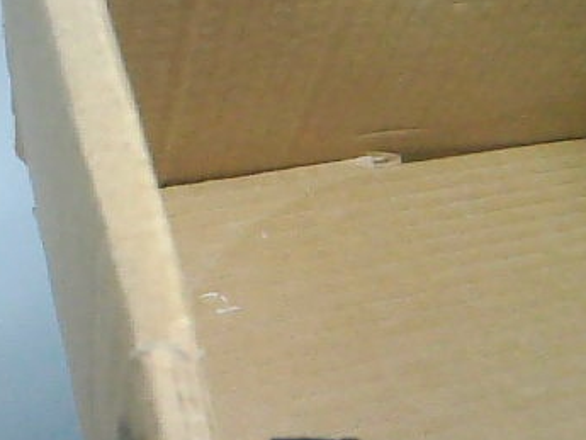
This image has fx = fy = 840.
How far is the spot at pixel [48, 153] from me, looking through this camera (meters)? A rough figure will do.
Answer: 0.14 meters
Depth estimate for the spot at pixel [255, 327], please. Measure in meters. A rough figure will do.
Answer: 0.32 meters
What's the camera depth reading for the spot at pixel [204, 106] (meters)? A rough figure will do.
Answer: 0.31 meters
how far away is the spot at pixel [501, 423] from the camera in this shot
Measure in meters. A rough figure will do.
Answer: 0.32 meters
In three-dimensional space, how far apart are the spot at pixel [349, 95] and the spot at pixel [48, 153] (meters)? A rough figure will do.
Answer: 0.21 meters
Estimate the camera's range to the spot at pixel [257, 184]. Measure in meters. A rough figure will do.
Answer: 0.36 meters
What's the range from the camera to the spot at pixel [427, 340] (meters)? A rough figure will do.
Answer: 0.33 meters
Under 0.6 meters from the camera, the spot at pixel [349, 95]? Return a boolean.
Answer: true
